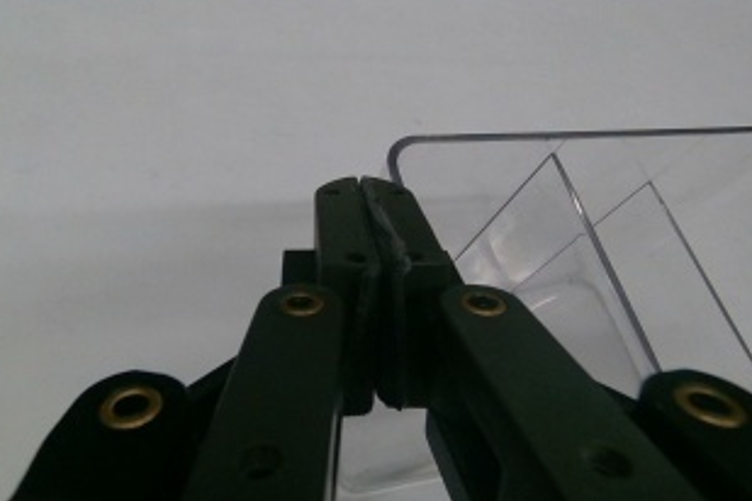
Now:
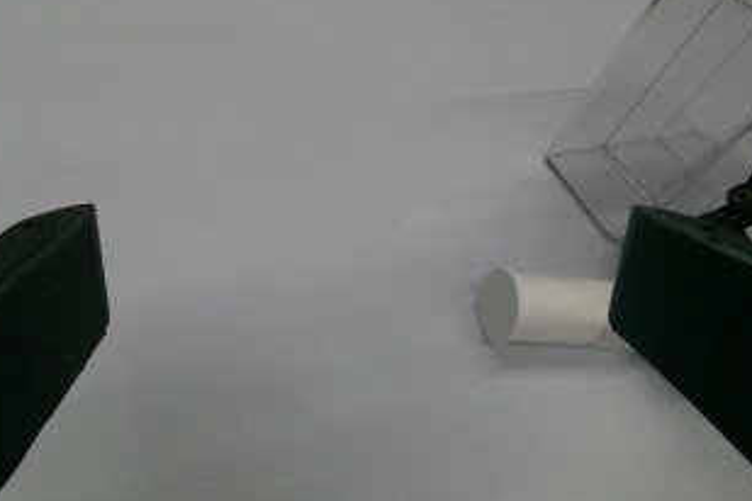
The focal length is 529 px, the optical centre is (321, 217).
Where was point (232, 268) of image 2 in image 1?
hidden
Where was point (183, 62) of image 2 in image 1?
[111, 131]
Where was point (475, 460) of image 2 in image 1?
out of view
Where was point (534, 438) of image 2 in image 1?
out of view
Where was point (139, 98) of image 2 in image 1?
[42, 186]
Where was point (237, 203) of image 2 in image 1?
[116, 355]
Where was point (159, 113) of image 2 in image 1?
[59, 210]
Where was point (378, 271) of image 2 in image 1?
hidden
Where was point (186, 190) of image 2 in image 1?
[58, 333]
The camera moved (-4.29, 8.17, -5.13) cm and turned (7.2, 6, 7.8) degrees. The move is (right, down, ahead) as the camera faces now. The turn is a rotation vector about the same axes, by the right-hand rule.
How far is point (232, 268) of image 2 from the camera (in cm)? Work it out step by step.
Same point in image 1: hidden, so can't triangulate
Depth ≈ 18.9 cm
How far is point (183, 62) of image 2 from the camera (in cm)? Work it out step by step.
Same point in image 1: (111, 131)
Lens distortion: small
With the camera's turn undone = (111, 131) rotated by (-7.2, -6, -7.8) degrees = (41, 230)
Parallax in y = 230 − 62 = 168 px
Pixels from centre = 230 − 217 = 13 px
Depth = (focal length × move down − pixels from centre × move ahead) ÷ parallax = (529 × 8.17 − 13 × (-5.13)) ÷ 168 = (4321.93 − (-66.69)) ÷ 168 = 4388.62 ÷ 168 = 26.1 cm
